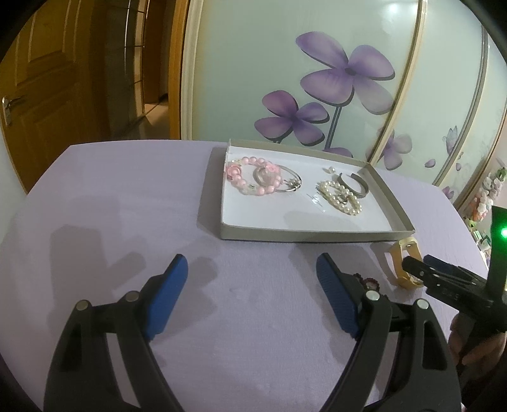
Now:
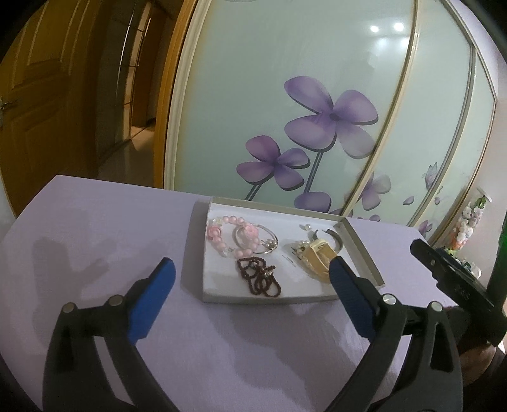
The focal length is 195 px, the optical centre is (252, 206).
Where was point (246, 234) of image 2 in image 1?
[267, 173]
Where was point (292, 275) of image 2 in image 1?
[318, 213]
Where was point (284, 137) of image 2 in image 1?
[301, 92]
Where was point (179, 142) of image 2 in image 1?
[194, 103]
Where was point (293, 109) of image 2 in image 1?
[307, 66]
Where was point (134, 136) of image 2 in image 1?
[148, 112]
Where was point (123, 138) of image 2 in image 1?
[137, 115]
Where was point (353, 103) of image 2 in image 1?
[368, 58]
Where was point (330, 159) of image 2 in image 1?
[349, 115]
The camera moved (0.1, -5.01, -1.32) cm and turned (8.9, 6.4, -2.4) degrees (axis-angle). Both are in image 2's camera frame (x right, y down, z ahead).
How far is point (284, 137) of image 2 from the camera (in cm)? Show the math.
Same point in image 1: (301, 92)
Lens distortion: too large to triangulate
Estimated depth ~ 66.3 cm
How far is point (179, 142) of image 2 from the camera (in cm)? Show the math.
Same point in image 1: (194, 103)
Lens distortion: too large to triangulate
Estimated depth ~ 62.4 cm
